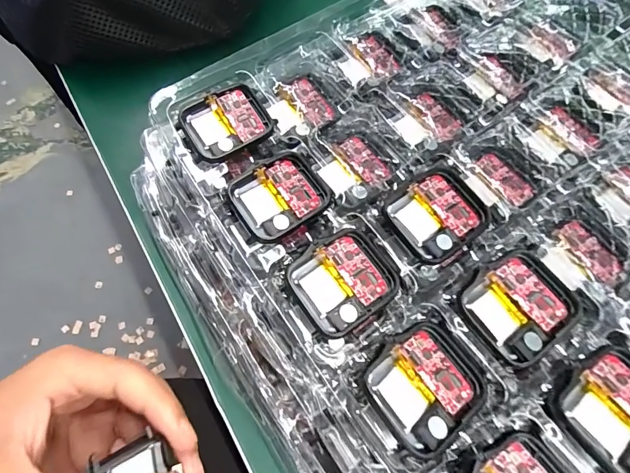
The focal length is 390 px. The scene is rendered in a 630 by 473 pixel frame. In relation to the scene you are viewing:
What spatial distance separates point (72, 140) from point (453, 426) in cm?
115.7

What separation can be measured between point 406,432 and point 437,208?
9.7cm

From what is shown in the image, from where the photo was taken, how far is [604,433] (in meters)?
0.172

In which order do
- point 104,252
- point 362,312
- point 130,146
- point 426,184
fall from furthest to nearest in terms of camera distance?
1. point 104,252
2. point 130,146
3. point 426,184
4. point 362,312

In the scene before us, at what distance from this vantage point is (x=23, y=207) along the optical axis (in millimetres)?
933

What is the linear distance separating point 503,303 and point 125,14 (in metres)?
0.306

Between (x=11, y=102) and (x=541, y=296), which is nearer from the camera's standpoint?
(x=541, y=296)

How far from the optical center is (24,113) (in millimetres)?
997

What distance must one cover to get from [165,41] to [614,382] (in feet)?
1.113

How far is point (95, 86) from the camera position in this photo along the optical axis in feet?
0.969

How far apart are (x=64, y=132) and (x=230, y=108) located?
1076 millimetres

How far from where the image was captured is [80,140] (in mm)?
998

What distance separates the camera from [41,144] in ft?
3.280

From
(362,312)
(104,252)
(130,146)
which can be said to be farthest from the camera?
(104,252)

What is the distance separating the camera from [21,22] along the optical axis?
0.912 ft

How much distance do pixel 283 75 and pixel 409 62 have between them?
2.98 inches

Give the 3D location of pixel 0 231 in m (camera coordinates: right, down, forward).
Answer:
(-0.802, -0.013, 0.899)

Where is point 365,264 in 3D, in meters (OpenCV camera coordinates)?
(0.022, 0.012, 0.185)

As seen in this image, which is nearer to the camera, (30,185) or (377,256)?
(377,256)

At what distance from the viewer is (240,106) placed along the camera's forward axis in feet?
0.661

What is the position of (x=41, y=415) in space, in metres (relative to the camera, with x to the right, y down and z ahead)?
(-0.128, 0.083, 0.175)

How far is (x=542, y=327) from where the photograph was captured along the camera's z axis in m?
0.186

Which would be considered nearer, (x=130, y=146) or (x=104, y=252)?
(x=130, y=146)
